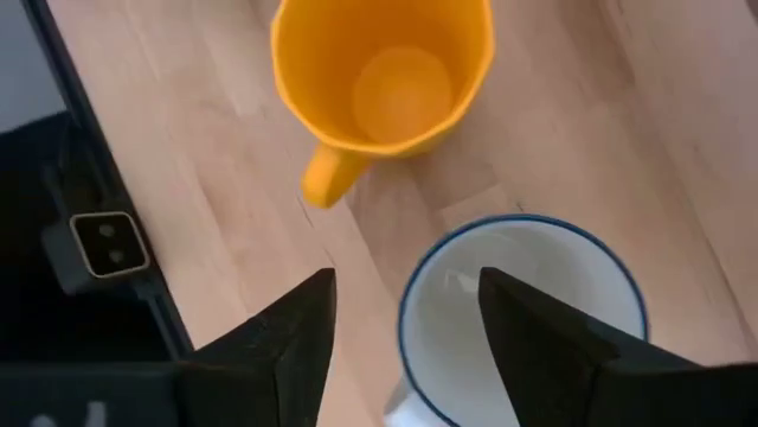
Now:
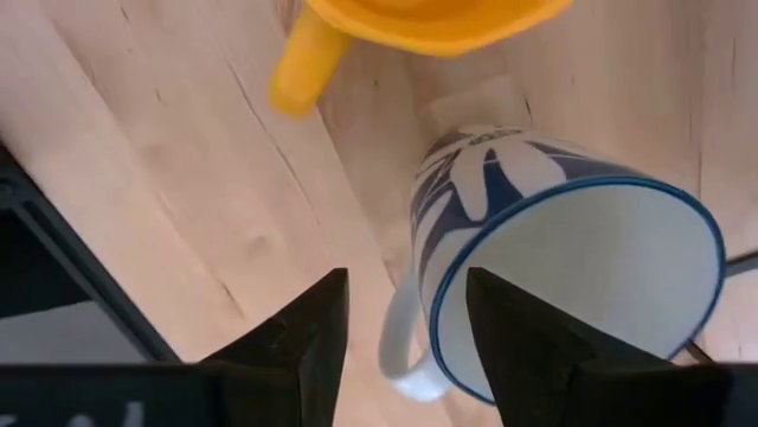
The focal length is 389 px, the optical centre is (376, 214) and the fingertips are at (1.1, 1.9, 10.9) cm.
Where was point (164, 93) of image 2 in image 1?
[253, 214]
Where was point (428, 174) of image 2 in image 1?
[429, 252]
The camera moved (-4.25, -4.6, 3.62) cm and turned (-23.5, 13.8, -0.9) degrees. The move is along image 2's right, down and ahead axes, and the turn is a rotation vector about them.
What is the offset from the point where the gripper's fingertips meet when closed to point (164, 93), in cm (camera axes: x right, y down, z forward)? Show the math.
Match in image 1: (253, 214)
Lens distortion: small
With the camera's turn undone = (253, 214) rotated by (23.5, -13.8, 0.9) degrees = (120, 30)
Shift in y = 30 − 93 = -63 px
Pixels from centre = 30 − 214 = -184 px
Depth = (focal length × move down − pixels from centre × move ahead) / shift = (389 × (-4.6) − (-184) × 3.62) / (-63) = (-1789.4 − (-666.08)) / (-63) = -1123.32 / (-63) = 17.8 cm
Right of the camera = (x − centre x) × depth / focal length = (164 − 376) × 17.8 / 389 = -9.7 cm
Down from the camera = (y − centre y) × depth / focal length = (93 − 214) × 17.8 / 389 = -5.5 cm
Offset = (right, down, depth) − fingertips = (-9.7, -5.5, 17.8) − (1.1, 1.9, 10.9) = (-10.8, -7.4, 6.9) cm
Would the fingertips close on that exact spot? no
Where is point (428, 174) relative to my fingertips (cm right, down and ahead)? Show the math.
Match in image 1: (429, 252)
Lens distortion: small
With the camera's turn undone = (429, 252) rotated by (23.5, -13.8, 0.9) degrees = (334, 88)
Shift in x = 334 − 428 = -94 px
Pixels from centre = 334 − 376 = -42 px
Depth = (focal length × move right − pixels from centre × move ahead) / shift = (389 × (-4.25) − (-42) × 3.62) / (-94) = (-1653.25 − (-152.04)) / (-94) = -1501.21 / (-94) = 16.0 cm
Right of the camera = (x − centre x) × depth / focal length = (428 − 376) × 16.0 / 389 = 2.1 cm
Down from the camera = (y − centre y) × depth / focal length = (174 − 214) × 16.0 / 389 = -1.6 cm
Offset = (right, down, depth) − fingertips = (2.1, -1.6, 16.0) − (1.1, 1.9, 10.9) = (1.0, -3.5, 5.1) cm
Would the fingertips close on that exact spot? no
